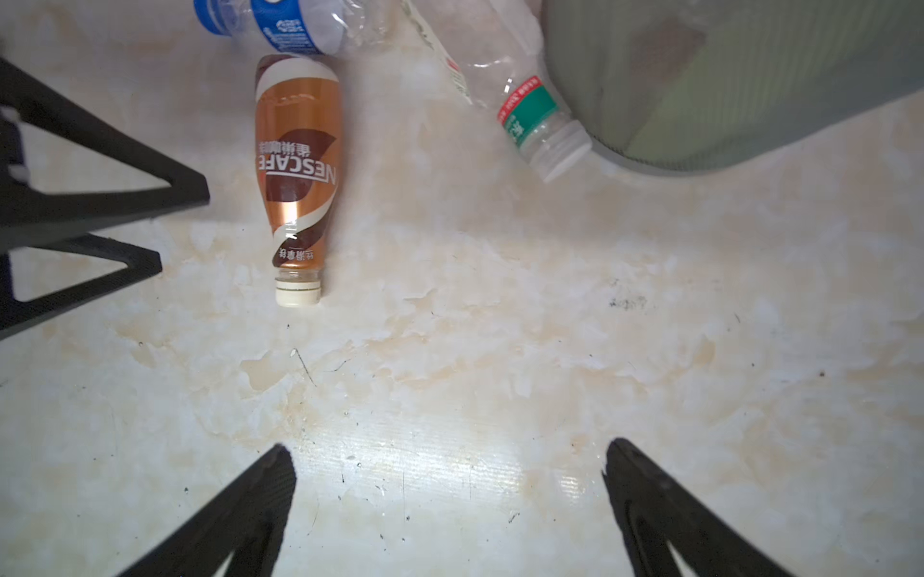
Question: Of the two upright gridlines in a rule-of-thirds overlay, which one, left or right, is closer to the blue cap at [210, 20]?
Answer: Left

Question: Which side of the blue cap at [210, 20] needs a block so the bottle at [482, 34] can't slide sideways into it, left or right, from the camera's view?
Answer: Right

